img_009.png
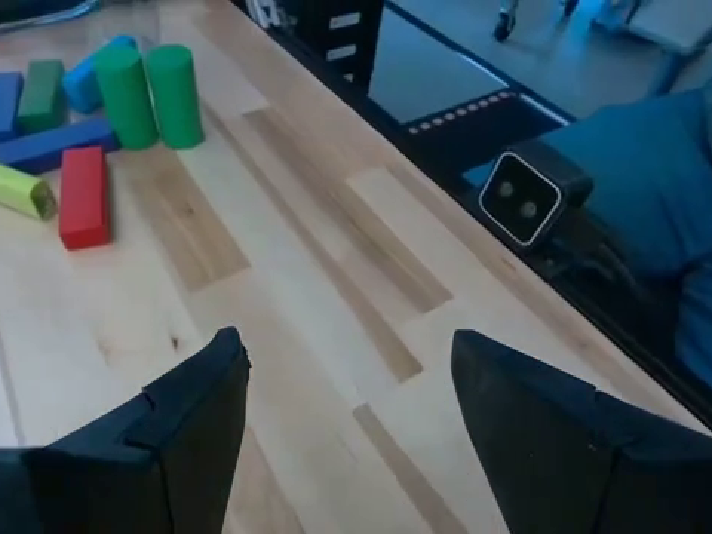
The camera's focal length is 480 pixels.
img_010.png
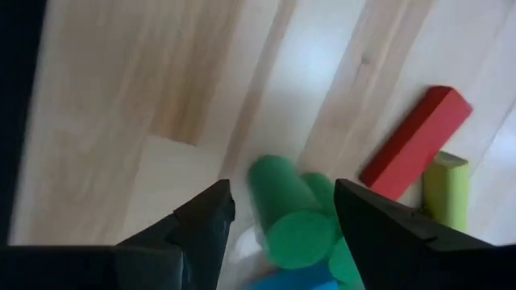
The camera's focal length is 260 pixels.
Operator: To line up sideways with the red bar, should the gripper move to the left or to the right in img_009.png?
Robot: left
